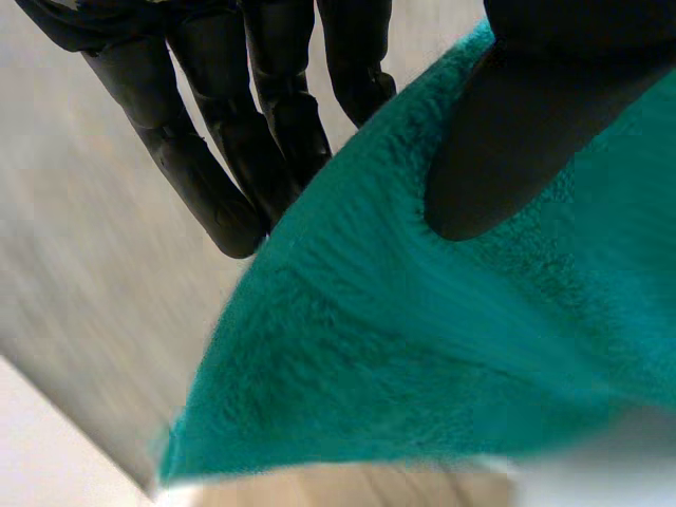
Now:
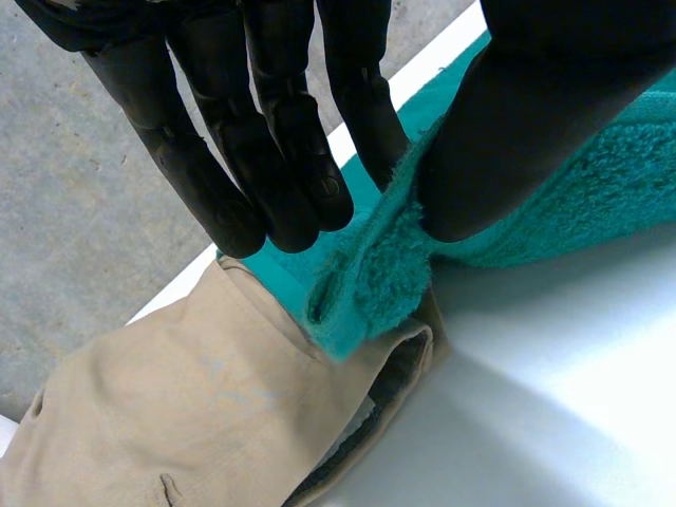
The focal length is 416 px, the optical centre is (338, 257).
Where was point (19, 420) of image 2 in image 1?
[146, 492]
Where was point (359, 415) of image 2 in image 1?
out of view
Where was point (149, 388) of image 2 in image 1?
out of view
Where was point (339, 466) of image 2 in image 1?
out of view
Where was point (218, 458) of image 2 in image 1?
out of view
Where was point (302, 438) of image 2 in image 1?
out of view
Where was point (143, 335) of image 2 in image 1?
[282, 481]
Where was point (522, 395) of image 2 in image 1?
out of view
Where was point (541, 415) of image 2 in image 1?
out of view
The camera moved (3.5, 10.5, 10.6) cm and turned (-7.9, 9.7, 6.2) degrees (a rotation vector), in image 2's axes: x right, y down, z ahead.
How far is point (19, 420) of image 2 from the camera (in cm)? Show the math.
In image 1: (146, 492)
Lens distortion: small
Corrected for the turn = (146, 492) rotated by (7.9, -9.7, -6.2) degrees = (96, 461)
Parallax in x = 96 - 19 = 77 px
Pixels from centre = 96 - 338 = -242 px
Depth = (focal length * move right - pixels from centre * move ahead) / parallax = (416 * 3.5 - (-242) * 10.6) / 77 = (1456 - (-2565.2)) / 77 = 4021.2 / 77 = 52.2 cm
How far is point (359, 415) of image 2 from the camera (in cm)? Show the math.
In image 1: out of view, so can't triangulate
Depth by eye ~ 18.4 cm
